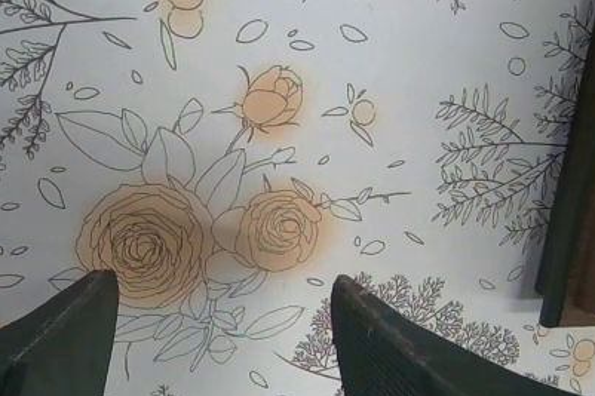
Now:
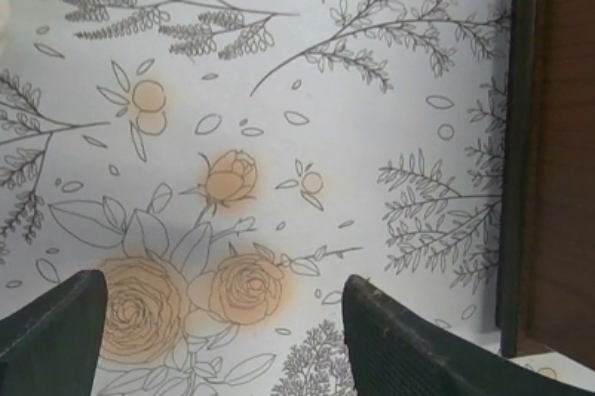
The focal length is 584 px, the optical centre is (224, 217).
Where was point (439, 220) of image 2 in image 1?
[497, 168]
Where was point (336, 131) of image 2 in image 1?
[396, 53]
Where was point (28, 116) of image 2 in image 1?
[38, 1]
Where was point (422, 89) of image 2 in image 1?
[496, 13]
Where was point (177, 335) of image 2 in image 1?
[196, 279]
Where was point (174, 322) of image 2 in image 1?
[194, 263]
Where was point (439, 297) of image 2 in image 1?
[486, 255]
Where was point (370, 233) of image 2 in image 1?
[421, 177]
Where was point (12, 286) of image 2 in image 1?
[8, 209]
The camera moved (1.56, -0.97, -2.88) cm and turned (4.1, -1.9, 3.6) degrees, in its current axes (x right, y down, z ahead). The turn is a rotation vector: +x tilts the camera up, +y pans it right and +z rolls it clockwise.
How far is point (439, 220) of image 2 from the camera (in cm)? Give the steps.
Same point in image 1: (497, 168)
Lens distortion: small
With the camera's turn undone = (497, 168) rotated by (-4.1, 1.9, -3.6) degrees = (517, 192)
Parallax in x = 517 - 439 = 78 px
Pixels from centre = 517 - 224 = 293 px
Depth = (focal length · move right - pixels from centre · move ahead) / parallax = (584 · 1.56 - 293 · (-2.88)) / 78 = (911.04 - (-843.84)) / 78 = 1754.88 / 78 = 22.5 cm
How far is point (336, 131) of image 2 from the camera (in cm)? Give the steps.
Same point in image 1: (396, 53)
Lens distortion: small
With the camera's turn undone = (396, 53) rotated by (-4.1, 1.9, -3.6) degrees = (405, 85)
Parallax in x = 405 - 336 = 69 px
Pixels from centre = 405 - 224 = 181 px
Depth = (focal length · move right - pixels from centre · move ahead) / parallax = (584 · 1.56 - 181 · (-2.88)) / 69 = (911.04 - (-521.28)) / 69 = 1432.32 / 69 = 20.8 cm
